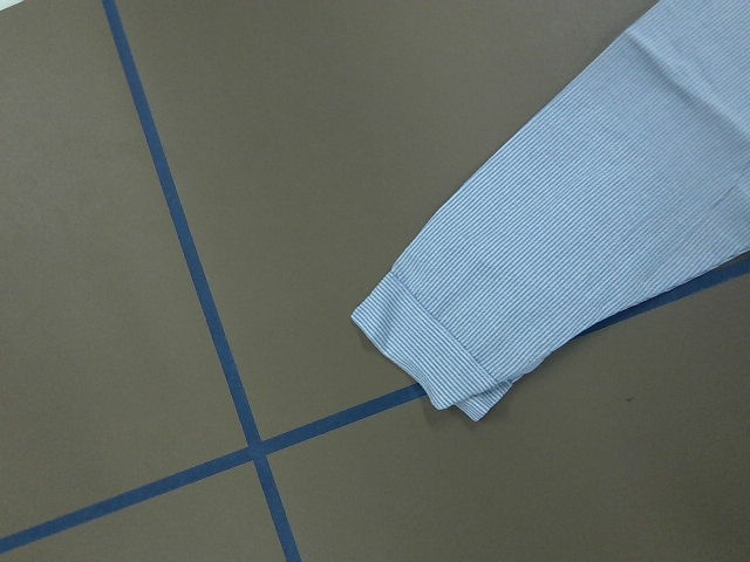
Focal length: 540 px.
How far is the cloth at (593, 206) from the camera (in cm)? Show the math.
Physical span: about 15.0 cm
Endpoints: (521, 130), (670, 287)
Span in pixels = sqrt((670 - 521)^2 + (287 - 130)^2) = 216 px
Distance = focal length * physical span / span in pixels = 540 * 15.0 / 216 = 37.5 cm
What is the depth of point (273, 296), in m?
0.40
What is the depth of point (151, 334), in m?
0.40
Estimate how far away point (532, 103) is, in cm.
39.7
